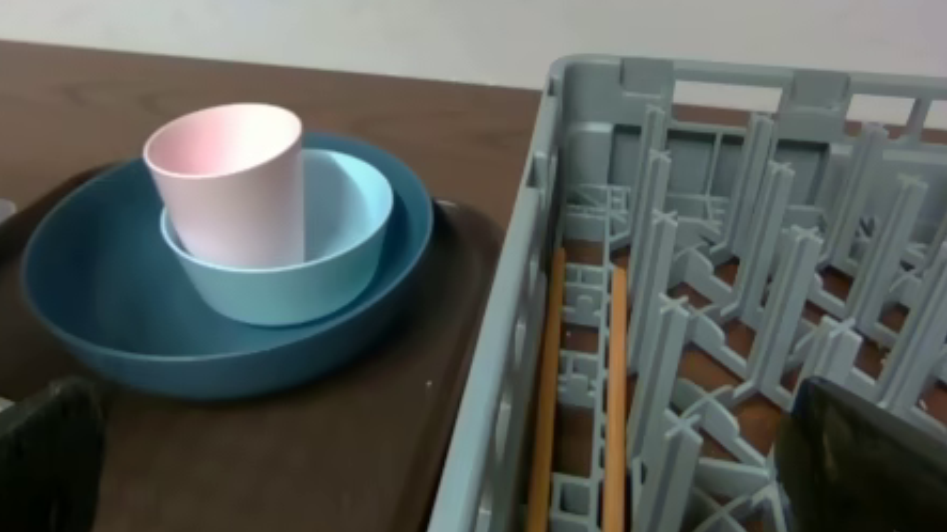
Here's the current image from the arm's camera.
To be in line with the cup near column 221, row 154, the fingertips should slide 11.0 centimeters left.
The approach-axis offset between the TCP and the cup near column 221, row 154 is 25.8 centimeters.
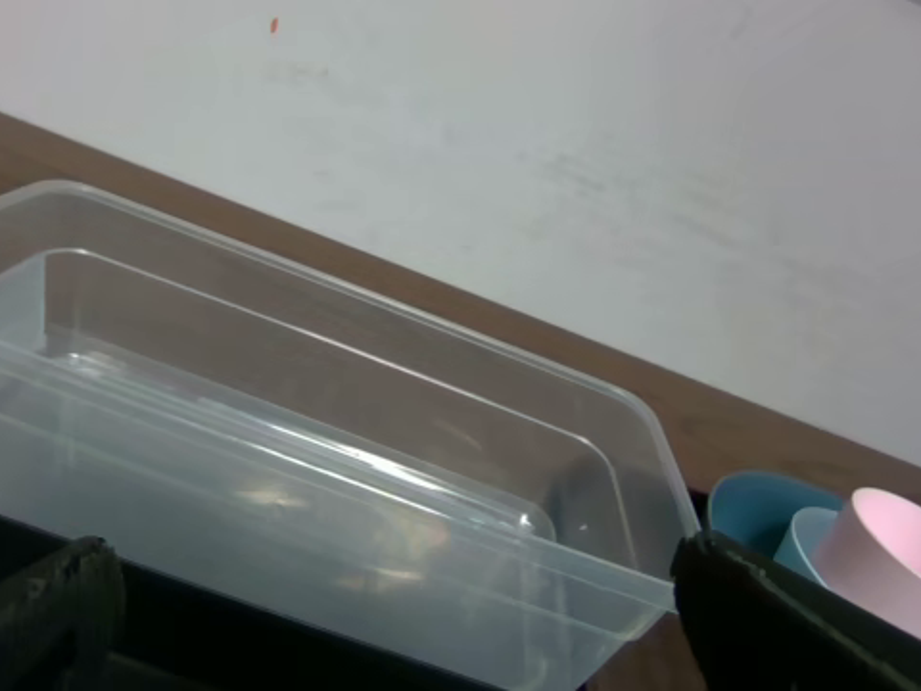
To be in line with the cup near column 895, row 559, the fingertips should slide 24.4 centimeters right.
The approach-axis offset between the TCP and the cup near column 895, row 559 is 15.4 centimeters.
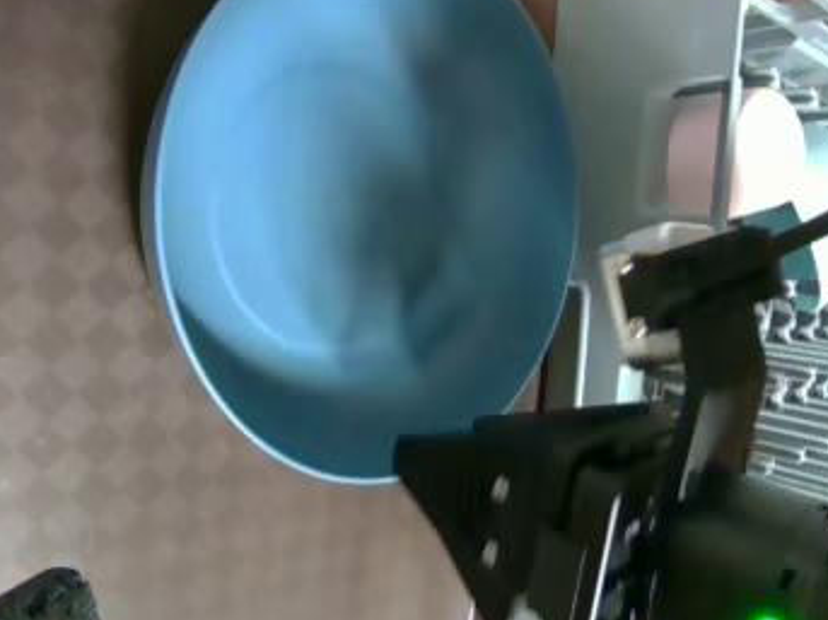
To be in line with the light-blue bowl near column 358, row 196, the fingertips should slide 3.5 centimeters left.
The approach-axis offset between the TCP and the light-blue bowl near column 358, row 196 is 25.4 centimeters.
